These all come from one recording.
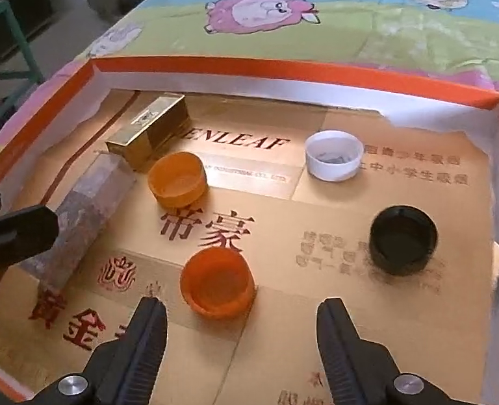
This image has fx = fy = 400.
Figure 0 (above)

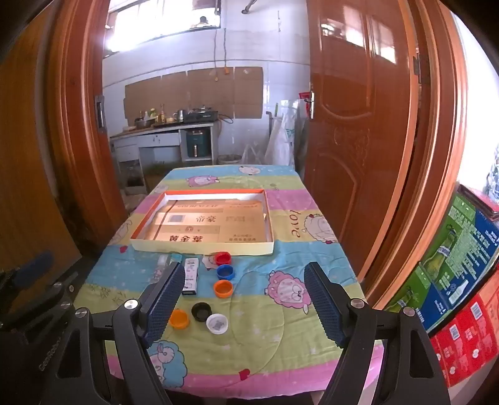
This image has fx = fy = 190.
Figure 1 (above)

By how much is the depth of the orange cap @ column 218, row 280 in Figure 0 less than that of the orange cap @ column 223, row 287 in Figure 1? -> 0.126 meters
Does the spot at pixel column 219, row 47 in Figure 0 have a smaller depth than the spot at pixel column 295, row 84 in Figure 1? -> Yes
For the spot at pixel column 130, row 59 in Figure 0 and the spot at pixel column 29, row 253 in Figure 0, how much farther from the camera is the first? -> 0.142 meters
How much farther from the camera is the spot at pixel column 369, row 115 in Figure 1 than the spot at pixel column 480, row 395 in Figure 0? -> 0.401 meters
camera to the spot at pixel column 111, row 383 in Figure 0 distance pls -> 0.077 meters
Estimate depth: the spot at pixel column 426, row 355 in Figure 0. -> 0.142 meters
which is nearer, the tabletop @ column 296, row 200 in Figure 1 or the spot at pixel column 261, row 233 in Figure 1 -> The spot at pixel column 261, row 233 in Figure 1
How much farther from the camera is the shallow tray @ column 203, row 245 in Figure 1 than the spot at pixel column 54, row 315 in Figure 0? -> 0.175 meters
